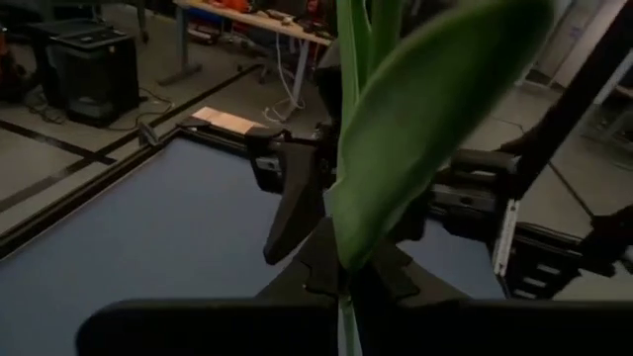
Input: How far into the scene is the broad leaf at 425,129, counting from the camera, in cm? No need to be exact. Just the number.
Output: 6
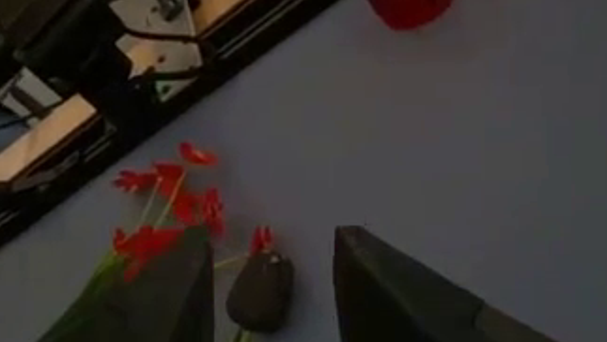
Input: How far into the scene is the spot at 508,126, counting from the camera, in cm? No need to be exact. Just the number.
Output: 35
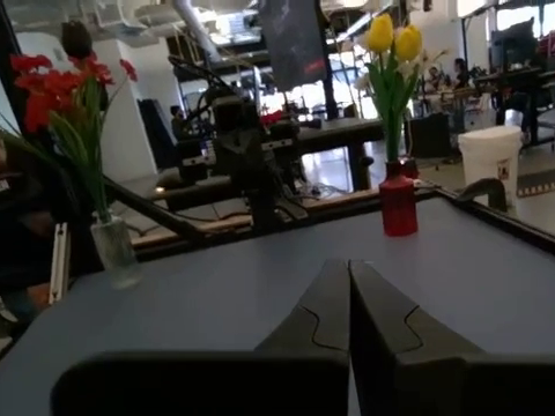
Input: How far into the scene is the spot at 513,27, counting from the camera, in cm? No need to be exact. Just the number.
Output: 389
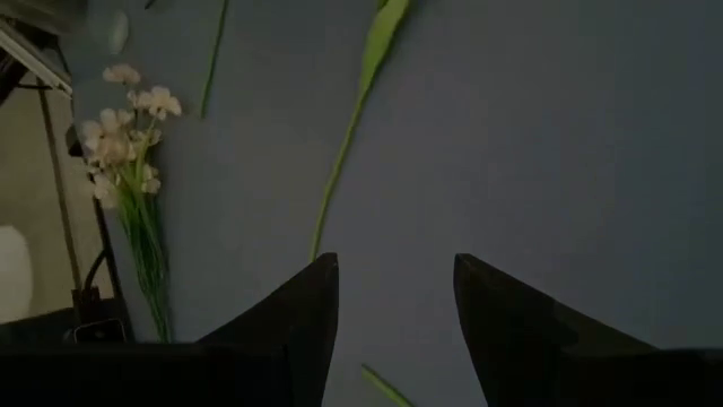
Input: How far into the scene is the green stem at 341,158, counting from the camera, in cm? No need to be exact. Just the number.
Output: 28
